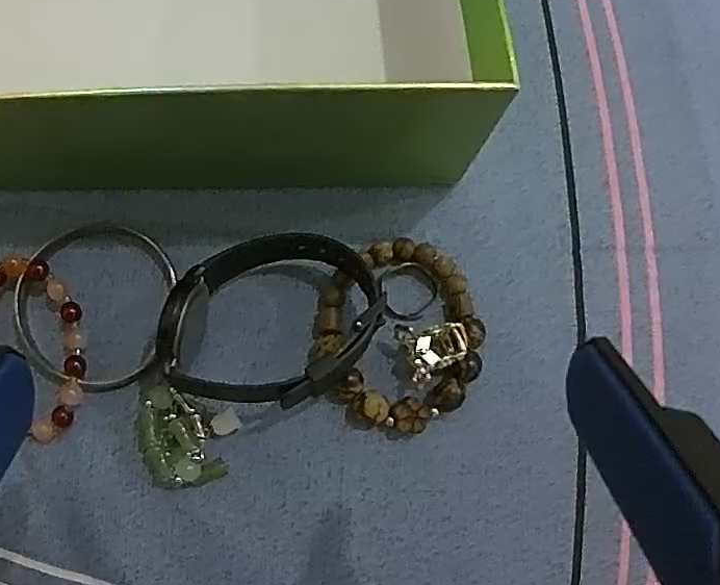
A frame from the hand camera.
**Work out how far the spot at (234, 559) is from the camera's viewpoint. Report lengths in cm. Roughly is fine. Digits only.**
21

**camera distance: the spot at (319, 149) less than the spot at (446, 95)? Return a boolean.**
False

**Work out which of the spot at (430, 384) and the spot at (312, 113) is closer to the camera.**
spot at (312, 113)

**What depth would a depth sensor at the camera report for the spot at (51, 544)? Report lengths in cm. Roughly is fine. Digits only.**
20

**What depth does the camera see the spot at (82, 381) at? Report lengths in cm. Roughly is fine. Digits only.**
21

